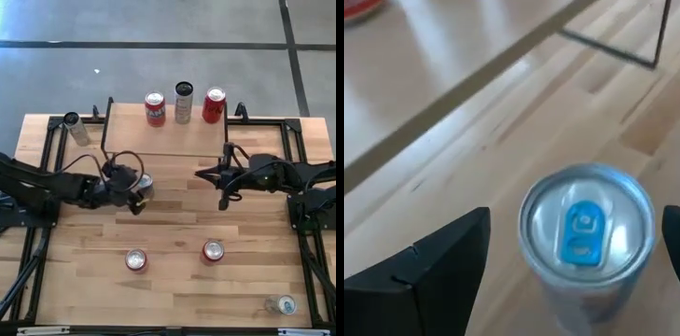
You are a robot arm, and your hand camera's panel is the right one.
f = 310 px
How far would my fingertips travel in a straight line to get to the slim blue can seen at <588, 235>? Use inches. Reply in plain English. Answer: The straight-line distance between the gripper tips and the slim blue can seen at <588, 235> is 0.2 inches.
